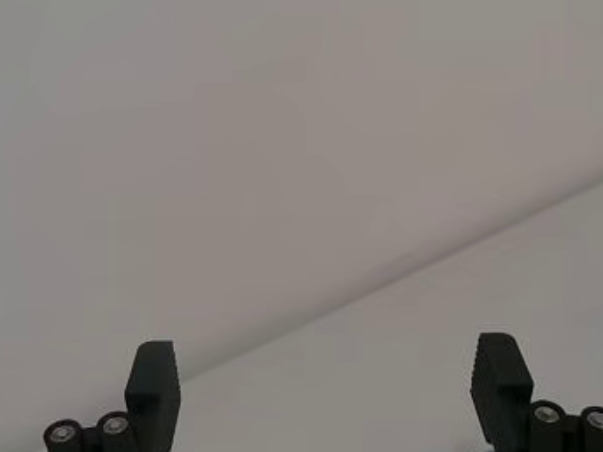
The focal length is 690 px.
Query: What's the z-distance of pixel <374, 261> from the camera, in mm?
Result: 478 mm
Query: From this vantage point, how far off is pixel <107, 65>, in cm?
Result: 35.0 cm
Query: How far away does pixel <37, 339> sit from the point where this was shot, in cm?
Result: 37.4 cm
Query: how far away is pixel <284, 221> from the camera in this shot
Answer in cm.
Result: 43.0 cm
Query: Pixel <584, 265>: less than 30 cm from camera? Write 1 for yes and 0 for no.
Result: 0
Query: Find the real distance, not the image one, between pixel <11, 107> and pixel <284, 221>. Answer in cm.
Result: 16.9 cm
